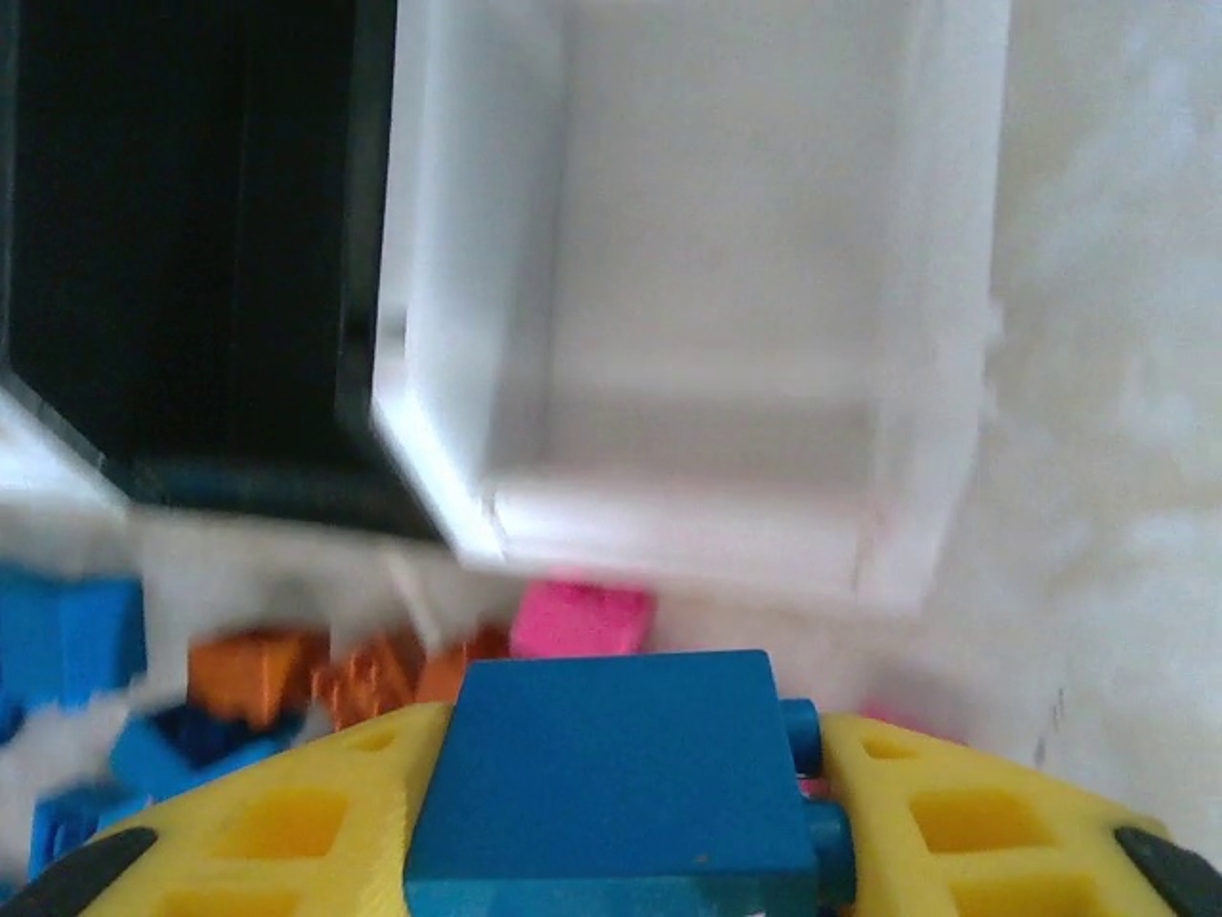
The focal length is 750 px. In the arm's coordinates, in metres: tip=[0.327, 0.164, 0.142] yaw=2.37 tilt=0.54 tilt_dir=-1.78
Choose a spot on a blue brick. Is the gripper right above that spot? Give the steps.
Blue brick: at (611, 784)
Spot straight below the gripper: (616, 750)
Gap right in the image: about 0.004 m
Gap up in the image: about 0.002 m
Image right, in the arm's axes = (cos(yaw), sin(yaw)) = (cos(2.37), sin(2.37)) = (-0.717, 0.697)
Image up, in the arm's axes = (-sin(yaw), cos(yaw)) = (-0.697, -0.717)
Move = gap right * image right + gap up * image up = 0.004 * (-0.717, 0.697) + 0.002 * (-0.697, -0.717) = (-0.004, 0.001) m
Goal = tip + move = (0.327, 0.164) + (-0.004, 0.001) = (0.323, 0.165) m
Distance to move = sqrt((-0.004)^2 + 0.001^2) = 0.004 m
Lined up (within 0.02 m)? 0.004 < 0.02, so yes
